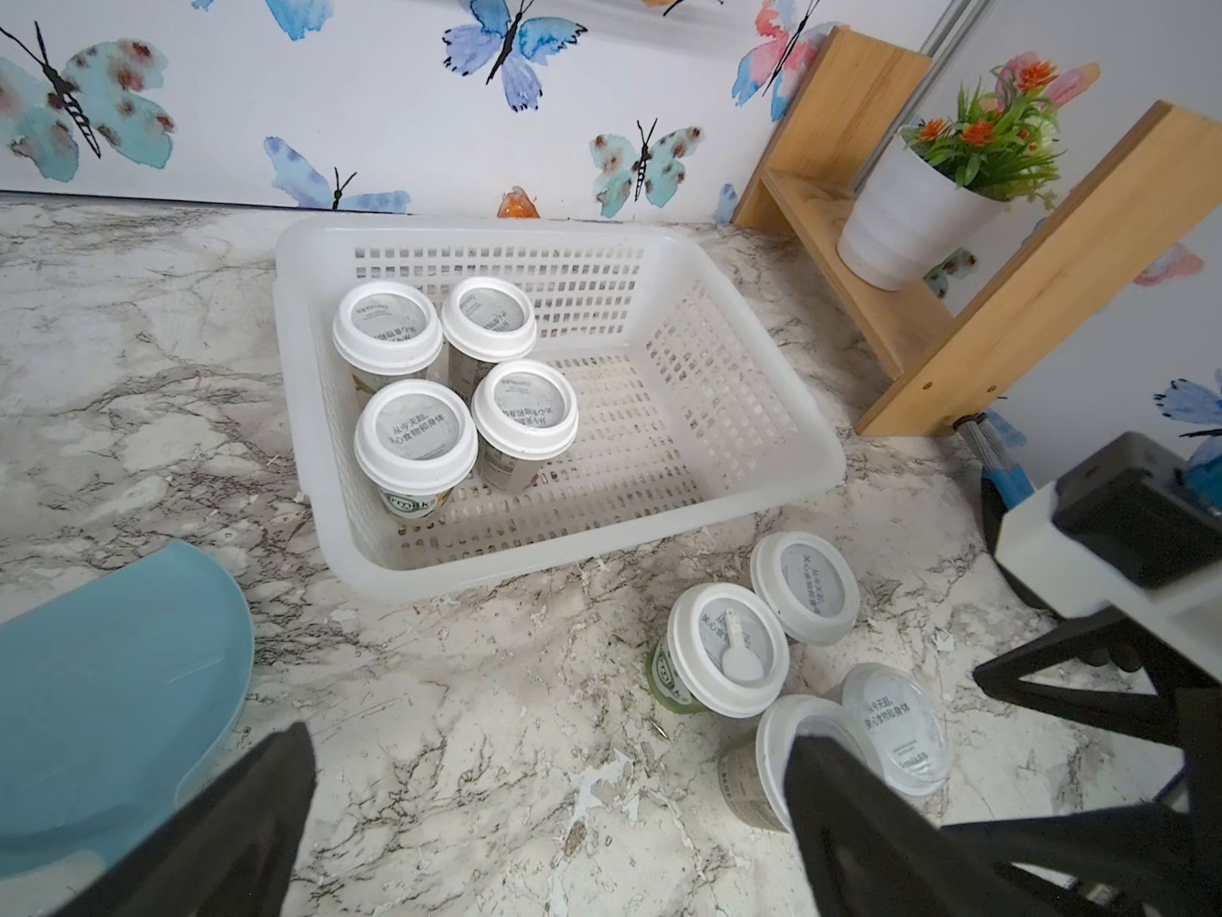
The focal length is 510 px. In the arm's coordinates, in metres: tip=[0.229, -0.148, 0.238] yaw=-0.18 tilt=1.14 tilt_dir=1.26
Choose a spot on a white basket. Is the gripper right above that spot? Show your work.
White basket: at (722, 414)
Spot straight below the gripper: (433, 843)
Error right in the image ≈ 0.194 m
Error up in the image ≈ 0.270 m
Image right, in the arm's axes = (cos(yaw), sin(yaw)) = (cos(-0.18), sin(-0.18)) = (0.984, -0.179)
Image up, in the arm's axes = (-sin(yaw), cos(yaw)) = (0.179, 0.984)
Move = error right * image right + error up * image up = 0.194 * (0.984, -0.179) + 0.270 * (0.179, 0.984) = (0.239, 0.231) m
Target = tip + move = (0.229, -0.148) + (0.239, 0.231) = (0.468, 0.083) m
Distance to move = sqrt(0.239^2 + 0.231^2) = 0.332 m
Lined up (within 0.02 m)? 0.332 >= 0.02, so no
